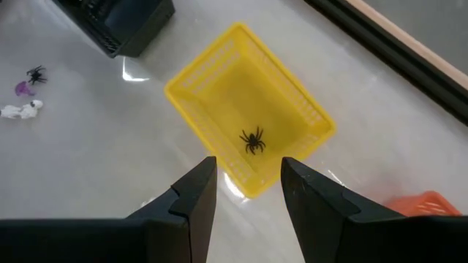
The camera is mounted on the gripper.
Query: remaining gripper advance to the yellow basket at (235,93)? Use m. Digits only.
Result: 0.20
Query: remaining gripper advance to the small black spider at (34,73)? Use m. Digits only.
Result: 0.28
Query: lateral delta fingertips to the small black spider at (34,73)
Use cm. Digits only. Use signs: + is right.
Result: -31
